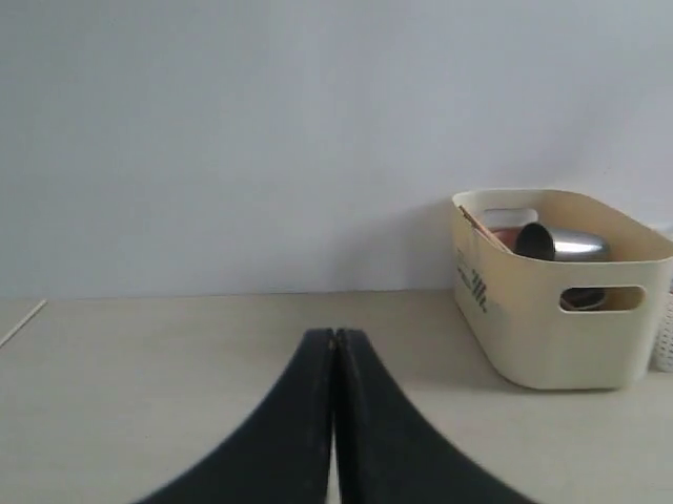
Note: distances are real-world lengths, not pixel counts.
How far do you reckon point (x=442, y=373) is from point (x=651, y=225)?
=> approximately 15.5 inches
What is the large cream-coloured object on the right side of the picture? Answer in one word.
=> Bin
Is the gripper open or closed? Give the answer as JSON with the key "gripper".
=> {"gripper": "closed"}
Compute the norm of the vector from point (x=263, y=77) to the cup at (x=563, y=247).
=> approximately 15.3 inches
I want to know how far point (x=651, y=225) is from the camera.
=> approximately 28.1 inches
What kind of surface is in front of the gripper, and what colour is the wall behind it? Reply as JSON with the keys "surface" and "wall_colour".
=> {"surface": "flat, light beige surface", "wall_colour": "pale grey"}
